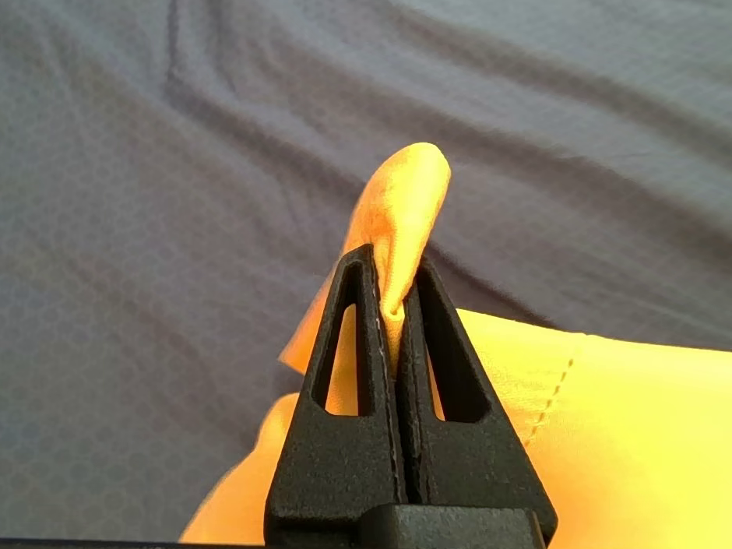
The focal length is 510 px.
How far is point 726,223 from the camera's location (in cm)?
23.7

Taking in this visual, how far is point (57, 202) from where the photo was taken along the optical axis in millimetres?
223

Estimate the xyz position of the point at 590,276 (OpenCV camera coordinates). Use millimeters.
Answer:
(96, 1, 222)

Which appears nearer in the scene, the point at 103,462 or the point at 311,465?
the point at 311,465

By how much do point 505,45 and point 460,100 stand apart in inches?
1.84

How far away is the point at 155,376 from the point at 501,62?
0.755 ft

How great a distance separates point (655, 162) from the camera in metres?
0.25

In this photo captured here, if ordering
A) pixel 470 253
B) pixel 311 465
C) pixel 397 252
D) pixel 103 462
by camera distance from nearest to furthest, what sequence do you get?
1. pixel 311 465
2. pixel 397 252
3. pixel 103 462
4. pixel 470 253

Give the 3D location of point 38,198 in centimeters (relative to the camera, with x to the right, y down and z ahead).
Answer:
(-15.1, -3.5, 22.3)

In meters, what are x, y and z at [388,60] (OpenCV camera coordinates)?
(0.011, -0.115, 0.273)

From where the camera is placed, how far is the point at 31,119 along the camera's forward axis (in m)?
0.24

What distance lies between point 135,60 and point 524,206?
0.21 m

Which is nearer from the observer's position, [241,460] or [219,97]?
[241,460]

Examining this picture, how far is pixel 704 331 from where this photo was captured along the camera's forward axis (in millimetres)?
215

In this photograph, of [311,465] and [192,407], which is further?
[192,407]

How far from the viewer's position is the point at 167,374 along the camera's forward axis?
193 mm

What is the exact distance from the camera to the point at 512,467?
78 millimetres

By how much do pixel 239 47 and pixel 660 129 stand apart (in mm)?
221

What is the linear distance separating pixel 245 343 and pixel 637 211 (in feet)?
0.60

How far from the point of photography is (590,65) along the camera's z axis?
0.885ft

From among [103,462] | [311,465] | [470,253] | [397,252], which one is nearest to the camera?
[311,465]

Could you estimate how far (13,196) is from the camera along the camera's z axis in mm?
223

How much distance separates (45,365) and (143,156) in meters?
0.11
